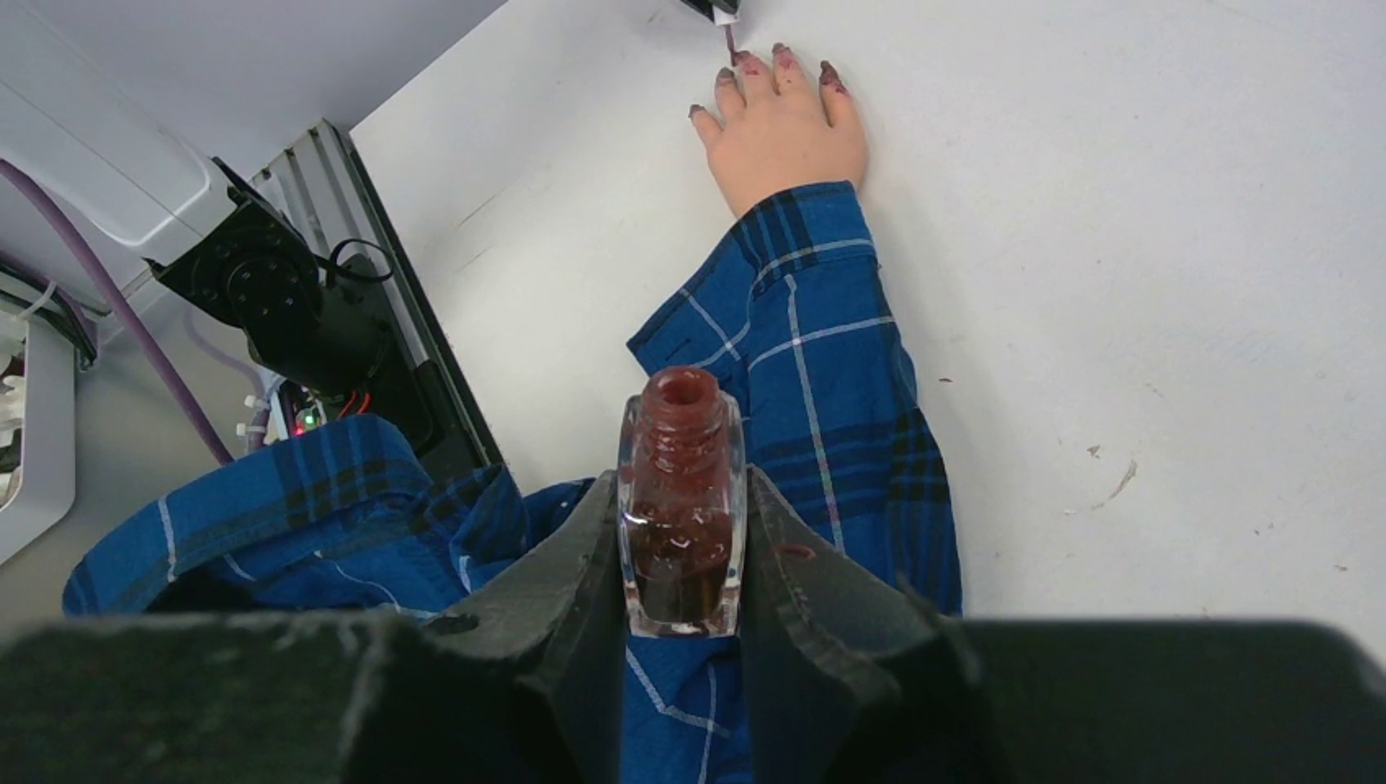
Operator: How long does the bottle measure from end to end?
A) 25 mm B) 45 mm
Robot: B
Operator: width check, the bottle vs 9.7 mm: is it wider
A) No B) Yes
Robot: B
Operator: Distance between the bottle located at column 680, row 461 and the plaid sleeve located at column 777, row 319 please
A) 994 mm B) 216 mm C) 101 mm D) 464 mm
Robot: B
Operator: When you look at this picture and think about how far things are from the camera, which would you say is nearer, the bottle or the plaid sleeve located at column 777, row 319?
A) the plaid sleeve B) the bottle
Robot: B
